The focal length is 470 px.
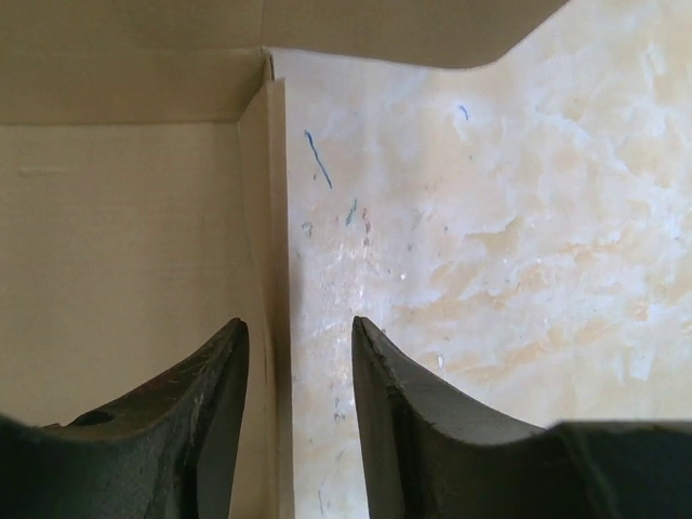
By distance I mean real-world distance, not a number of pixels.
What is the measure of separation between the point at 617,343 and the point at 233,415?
200 millimetres

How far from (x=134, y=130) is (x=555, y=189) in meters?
0.18

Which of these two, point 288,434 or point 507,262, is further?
point 507,262

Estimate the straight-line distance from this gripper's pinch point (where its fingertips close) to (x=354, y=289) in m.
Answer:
0.06

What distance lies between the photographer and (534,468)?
0.04 m

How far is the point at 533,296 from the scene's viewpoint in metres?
0.22

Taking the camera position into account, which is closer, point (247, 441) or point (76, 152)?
point (76, 152)

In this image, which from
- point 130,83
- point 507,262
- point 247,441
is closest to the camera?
point 130,83

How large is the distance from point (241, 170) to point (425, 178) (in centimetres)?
7.8

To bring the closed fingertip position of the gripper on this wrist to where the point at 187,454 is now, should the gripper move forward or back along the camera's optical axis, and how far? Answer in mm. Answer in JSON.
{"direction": "back", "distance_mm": 79}

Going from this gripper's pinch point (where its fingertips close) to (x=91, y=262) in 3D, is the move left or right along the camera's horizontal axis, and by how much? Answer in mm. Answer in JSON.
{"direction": "left", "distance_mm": 83}

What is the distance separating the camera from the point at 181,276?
179 millimetres

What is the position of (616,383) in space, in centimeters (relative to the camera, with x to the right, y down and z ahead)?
(13.1, 6.0, 23.5)

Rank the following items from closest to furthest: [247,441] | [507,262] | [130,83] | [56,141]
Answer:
[130,83]
[56,141]
[247,441]
[507,262]

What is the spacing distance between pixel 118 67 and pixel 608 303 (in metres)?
0.23

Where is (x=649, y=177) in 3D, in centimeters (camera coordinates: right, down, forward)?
(14.1, -3.8, 22.7)

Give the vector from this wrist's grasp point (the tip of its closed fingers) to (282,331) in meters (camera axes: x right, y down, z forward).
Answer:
(-0.009, 0.005, 0.024)

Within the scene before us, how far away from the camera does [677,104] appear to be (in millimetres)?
227

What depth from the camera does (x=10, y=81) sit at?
132mm

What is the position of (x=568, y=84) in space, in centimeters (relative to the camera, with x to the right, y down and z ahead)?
(9.8, -7.7, 21.3)

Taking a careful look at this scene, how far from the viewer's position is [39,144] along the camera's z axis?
163 millimetres

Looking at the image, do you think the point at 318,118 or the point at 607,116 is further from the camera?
the point at 607,116

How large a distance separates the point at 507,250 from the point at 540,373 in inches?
2.42

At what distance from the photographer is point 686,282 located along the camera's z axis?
0.24m

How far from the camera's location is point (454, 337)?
0.21m

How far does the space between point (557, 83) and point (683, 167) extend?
77 mm

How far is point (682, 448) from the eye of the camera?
0.03 metres
